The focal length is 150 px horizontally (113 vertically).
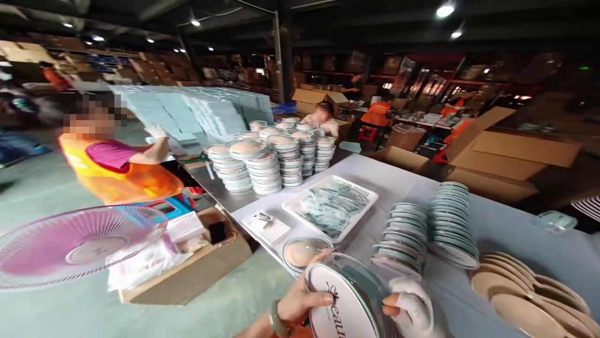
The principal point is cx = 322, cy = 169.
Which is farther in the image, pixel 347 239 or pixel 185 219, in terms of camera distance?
pixel 185 219

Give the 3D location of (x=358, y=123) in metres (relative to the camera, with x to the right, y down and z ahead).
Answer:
(0.905, -1.532, 3.714)

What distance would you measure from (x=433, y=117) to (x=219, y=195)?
4203 millimetres

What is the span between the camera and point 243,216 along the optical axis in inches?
27.79

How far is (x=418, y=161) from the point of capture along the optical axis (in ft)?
6.408

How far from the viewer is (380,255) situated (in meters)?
0.530

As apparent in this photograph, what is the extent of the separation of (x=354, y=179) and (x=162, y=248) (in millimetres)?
1116

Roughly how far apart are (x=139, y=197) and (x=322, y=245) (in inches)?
57.81

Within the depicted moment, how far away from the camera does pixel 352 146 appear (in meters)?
1.722

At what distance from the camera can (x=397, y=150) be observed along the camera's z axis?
209.2cm

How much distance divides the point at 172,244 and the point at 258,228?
1.807ft

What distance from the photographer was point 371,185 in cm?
100.0

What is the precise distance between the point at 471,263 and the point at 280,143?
40.54 inches

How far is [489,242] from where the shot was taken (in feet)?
2.192

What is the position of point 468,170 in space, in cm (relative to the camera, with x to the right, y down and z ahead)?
(154.8, -0.2, 157.7)

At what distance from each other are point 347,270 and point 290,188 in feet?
2.259

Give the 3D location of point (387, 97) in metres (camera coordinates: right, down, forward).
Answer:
(1.337, -1.955, 3.029)

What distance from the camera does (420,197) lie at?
92.8 centimetres

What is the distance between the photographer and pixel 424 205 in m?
0.845
